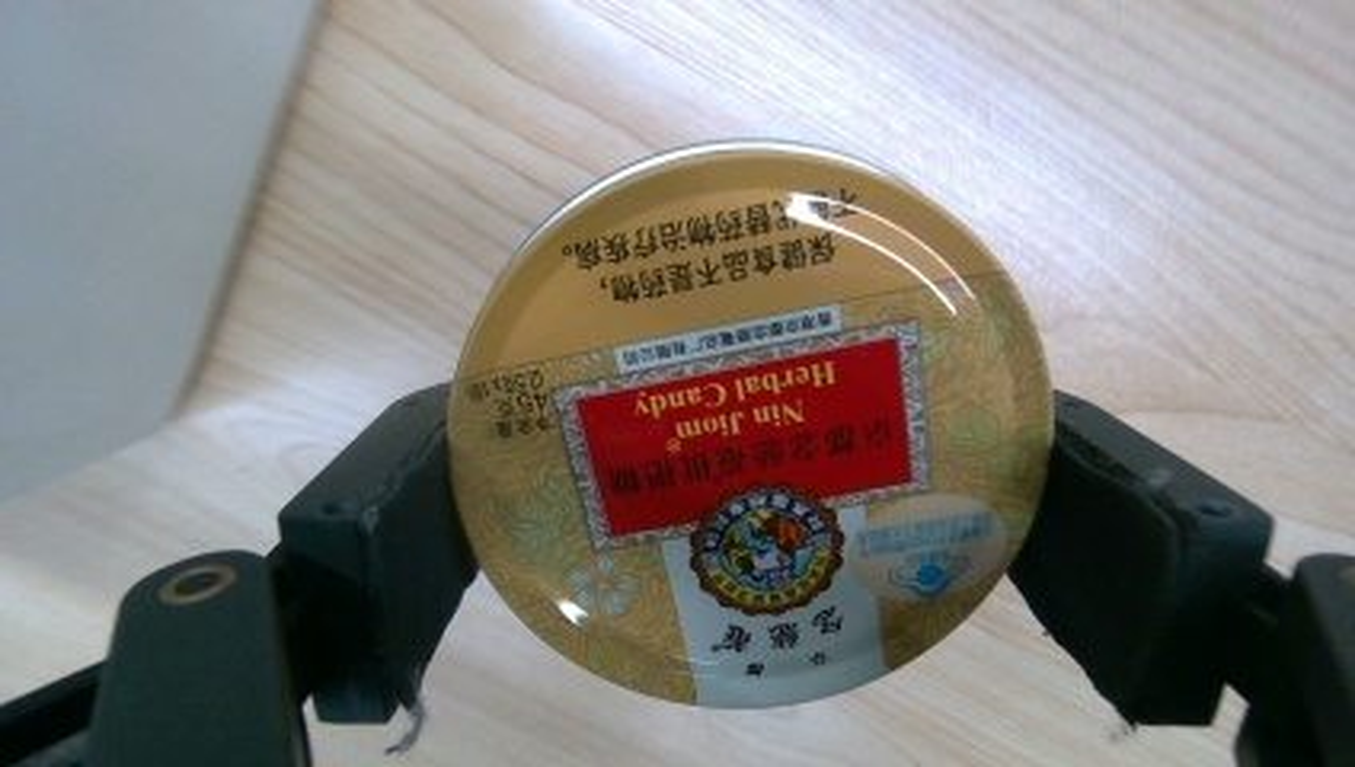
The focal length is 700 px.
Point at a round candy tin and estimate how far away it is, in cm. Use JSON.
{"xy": [749, 423], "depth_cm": 7.8}
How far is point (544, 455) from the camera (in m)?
0.080
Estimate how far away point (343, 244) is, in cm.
16.5
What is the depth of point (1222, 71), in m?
0.155
